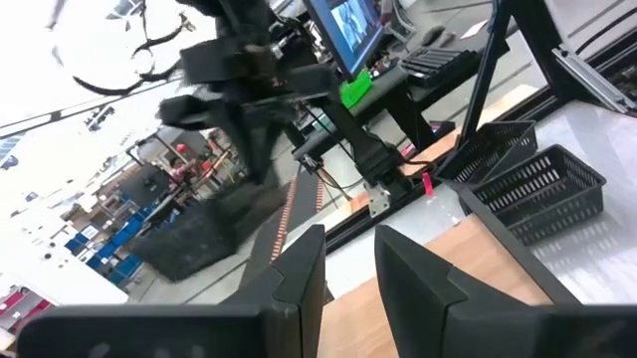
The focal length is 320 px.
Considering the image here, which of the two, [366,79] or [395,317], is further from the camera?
[366,79]

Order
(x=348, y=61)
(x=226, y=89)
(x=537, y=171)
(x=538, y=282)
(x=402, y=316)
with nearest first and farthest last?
(x=402, y=316)
(x=538, y=282)
(x=226, y=89)
(x=537, y=171)
(x=348, y=61)

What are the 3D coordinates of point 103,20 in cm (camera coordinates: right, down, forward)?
(-230.1, -170.5, 336.0)

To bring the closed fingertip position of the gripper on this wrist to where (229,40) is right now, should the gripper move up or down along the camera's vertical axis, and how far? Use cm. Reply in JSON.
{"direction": "up", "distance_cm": 13.4}

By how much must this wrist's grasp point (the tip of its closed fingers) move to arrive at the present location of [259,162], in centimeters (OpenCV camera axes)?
(-7.3, -3.9, 21.6)

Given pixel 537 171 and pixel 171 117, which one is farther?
pixel 537 171

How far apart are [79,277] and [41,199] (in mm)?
1138

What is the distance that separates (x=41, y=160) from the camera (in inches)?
160.81

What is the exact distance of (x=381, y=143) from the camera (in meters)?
0.649

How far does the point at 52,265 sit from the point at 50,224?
52.7cm

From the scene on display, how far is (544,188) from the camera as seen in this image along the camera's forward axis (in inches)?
18.68

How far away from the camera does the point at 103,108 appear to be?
4265mm

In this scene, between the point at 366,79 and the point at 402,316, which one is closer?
the point at 402,316

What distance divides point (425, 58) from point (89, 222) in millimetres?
5005

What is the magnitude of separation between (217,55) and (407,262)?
0.247 metres

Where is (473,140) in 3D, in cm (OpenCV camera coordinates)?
(29.9, -8.1, 63.1)

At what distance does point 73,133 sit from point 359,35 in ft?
15.246

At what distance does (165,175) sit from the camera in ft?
13.186

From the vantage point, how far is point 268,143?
329 millimetres

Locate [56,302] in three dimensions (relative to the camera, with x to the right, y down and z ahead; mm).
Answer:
(-3367, 1536, 4050)

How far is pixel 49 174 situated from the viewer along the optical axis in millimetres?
4145

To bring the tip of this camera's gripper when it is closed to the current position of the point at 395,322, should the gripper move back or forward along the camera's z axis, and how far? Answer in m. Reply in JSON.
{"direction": "back", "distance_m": 0.024}

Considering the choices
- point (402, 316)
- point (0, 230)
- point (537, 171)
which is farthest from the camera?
point (0, 230)

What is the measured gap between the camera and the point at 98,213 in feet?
14.576

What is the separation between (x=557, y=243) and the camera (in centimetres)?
40.4

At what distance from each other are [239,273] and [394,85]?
8.564ft

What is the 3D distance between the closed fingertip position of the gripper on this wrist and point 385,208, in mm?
610
